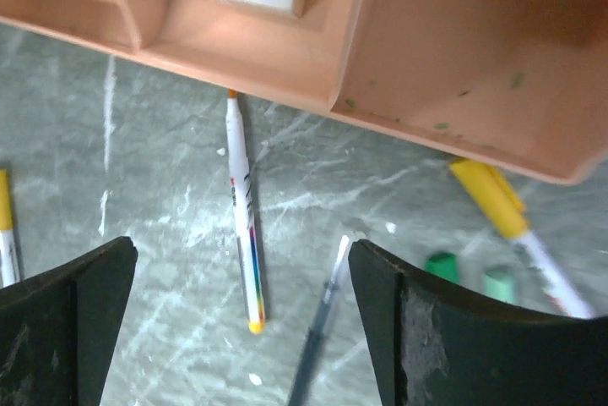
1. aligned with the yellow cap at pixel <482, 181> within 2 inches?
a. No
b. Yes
a
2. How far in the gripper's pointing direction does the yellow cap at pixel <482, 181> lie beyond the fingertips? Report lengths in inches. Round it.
1 inch.
